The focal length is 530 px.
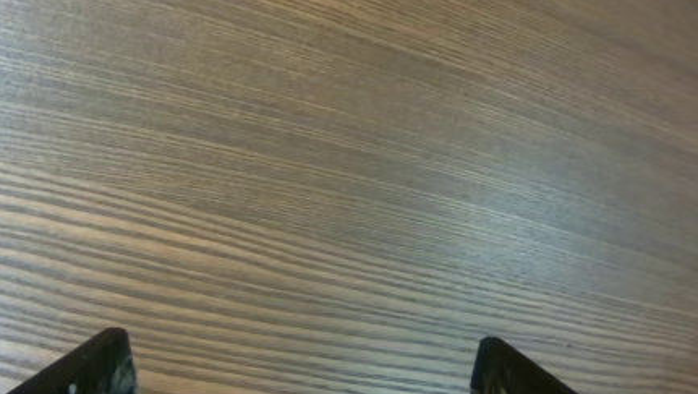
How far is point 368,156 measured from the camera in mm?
316

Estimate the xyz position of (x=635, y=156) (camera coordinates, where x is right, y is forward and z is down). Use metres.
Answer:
(0.204, 0.388, -0.029)

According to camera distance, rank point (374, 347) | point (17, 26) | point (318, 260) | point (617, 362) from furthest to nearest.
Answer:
point (617, 362), point (374, 347), point (318, 260), point (17, 26)

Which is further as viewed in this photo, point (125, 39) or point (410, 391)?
point (410, 391)

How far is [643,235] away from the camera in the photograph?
0.40m

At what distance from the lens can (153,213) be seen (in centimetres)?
27.6

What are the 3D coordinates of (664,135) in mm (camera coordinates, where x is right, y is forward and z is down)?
(229, 396, -45)

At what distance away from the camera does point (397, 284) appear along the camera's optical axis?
1.094ft

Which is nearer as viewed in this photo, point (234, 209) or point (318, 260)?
point (234, 209)

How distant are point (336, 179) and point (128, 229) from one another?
119mm

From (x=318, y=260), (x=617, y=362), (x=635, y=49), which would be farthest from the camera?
(x=617, y=362)

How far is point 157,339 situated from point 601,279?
0.30 meters

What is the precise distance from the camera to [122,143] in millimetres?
266

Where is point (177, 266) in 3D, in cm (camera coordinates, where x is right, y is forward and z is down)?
(-9.5, 28.4, 3.8)

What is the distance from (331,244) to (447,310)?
94 mm

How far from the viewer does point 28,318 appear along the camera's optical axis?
0.26 metres

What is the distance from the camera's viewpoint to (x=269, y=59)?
28.8 cm

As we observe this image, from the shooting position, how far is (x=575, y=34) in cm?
35.8

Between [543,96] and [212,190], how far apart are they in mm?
224

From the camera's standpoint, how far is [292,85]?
0.965ft

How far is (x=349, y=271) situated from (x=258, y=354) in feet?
0.23

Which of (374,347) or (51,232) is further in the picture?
(374,347)

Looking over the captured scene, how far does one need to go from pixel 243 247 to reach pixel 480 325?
16.8cm
